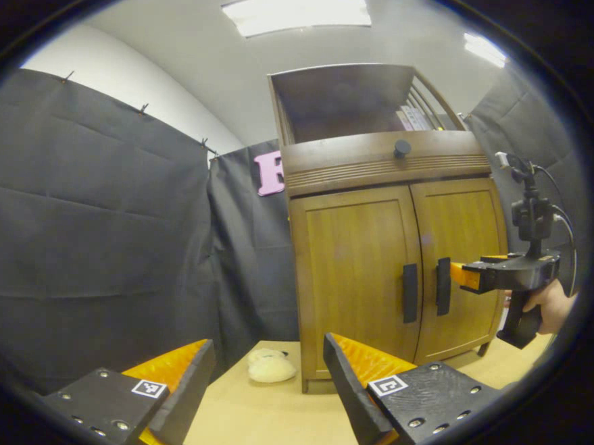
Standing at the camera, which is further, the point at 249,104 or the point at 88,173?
the point at 249,104

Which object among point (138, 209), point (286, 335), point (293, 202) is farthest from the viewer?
point (286, 335)

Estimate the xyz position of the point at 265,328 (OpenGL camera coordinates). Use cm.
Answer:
(-16.9, -72.7, -115.0)

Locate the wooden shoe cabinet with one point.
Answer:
(390,252)

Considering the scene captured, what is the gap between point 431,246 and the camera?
0.37 meters

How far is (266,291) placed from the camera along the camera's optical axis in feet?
3.95

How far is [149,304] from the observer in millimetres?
705

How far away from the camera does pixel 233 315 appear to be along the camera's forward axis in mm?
1137

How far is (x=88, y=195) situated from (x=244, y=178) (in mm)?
998

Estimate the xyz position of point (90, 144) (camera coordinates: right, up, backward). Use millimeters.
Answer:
(-869, 410, -550)

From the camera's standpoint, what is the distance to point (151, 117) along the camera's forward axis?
96.3 cm

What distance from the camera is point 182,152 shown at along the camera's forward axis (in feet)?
3.98

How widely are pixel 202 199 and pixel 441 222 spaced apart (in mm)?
1320

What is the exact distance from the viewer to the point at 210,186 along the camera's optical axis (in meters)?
1.37

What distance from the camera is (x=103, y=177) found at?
62.1cm

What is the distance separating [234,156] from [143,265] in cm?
108.1

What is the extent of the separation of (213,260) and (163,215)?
44.4cm

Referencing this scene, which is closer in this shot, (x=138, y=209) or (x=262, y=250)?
(x=138, y=209)
